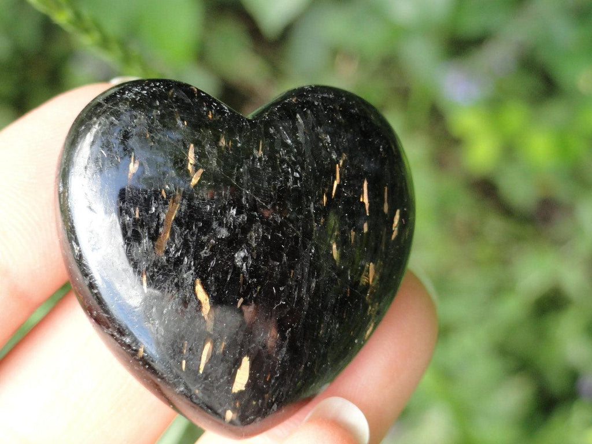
<question>In three-dimensional space, how far apart are the surface at column 133, row 6 and the nuummite heart seen at column 233, row 243? Tell me briefly.</question>
<answer>3 in or so.</answer>
<question>Camera-to-nuummite heart seen at column 233, row 243 range? Tell me briefly.</question>
<answer>Approximately 4 in.</answer>
<question>Which is the far one, the surface at column 133, row 6 or the surface at column 134, row 276? Tell me briefly.</question>
<answer>The surface at column 133, row 6.</answer>
<question>Say the depth of the surface at column 184, row 138. Tell me briefly.</question>
<answer>Around 4 in.</answer>
<question>What's the distance from my viewpoint to the surface at column 363, row 188? Tell me briefly.</question>
<answer>5 in, roughly.</answer>
